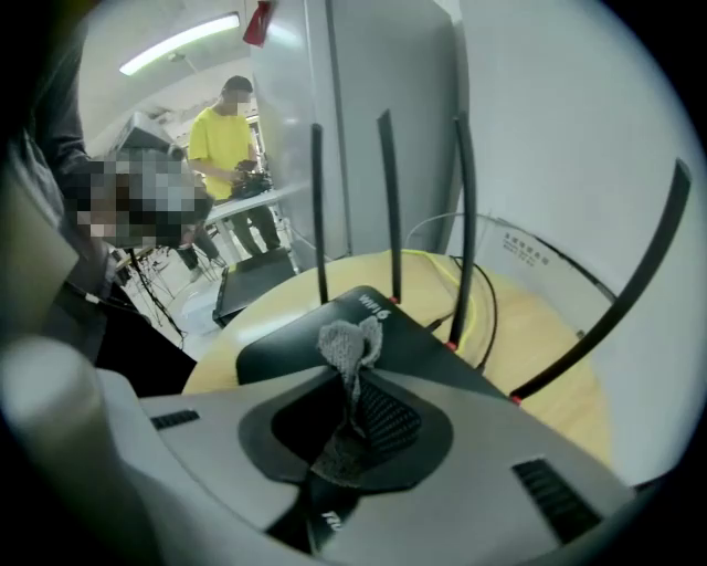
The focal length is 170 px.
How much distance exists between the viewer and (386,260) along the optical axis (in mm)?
331

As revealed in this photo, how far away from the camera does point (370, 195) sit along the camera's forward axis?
1.248 feet

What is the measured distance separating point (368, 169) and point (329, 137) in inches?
4.75

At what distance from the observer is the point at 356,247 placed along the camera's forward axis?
43.6 cm

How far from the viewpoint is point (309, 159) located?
29.2cm

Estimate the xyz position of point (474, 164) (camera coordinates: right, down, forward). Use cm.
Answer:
(7.9, -7.6, 8.1)

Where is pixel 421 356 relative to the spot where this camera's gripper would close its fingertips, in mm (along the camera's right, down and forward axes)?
(67, 14, 27)

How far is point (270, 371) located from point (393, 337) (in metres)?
0.119

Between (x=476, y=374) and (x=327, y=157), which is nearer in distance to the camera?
(x=476, y=374)

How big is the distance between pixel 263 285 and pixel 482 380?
74.4 cm

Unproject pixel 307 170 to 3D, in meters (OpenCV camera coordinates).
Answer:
(-0.100, -0.241, 0.322)

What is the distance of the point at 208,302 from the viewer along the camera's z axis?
0.962 metres

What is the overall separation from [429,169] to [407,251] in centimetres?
36.4

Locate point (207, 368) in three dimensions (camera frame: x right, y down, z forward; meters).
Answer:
(-0.200, 0.121, 0.169)

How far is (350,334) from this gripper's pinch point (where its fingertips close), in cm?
1.8

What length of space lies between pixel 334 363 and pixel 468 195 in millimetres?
141

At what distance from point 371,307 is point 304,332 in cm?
7.6

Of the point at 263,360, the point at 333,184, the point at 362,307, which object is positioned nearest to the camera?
the point at 263,360

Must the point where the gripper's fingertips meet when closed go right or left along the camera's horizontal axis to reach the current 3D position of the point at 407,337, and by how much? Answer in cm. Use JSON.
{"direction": "right", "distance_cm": 5.8}

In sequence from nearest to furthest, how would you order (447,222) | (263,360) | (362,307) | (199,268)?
(263,360), (362,307), (447,222), (199,268)

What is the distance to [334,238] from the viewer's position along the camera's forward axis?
380mm

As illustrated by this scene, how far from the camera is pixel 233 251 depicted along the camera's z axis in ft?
3.287

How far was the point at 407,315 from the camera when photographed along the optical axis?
16.9 cm

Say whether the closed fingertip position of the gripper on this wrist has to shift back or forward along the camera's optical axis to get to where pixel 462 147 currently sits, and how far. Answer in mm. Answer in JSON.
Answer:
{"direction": "back", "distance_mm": 28}

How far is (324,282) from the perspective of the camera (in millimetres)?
191

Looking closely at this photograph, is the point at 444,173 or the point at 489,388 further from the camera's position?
the point at 444,173

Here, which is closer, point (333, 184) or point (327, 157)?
point (327, 157)
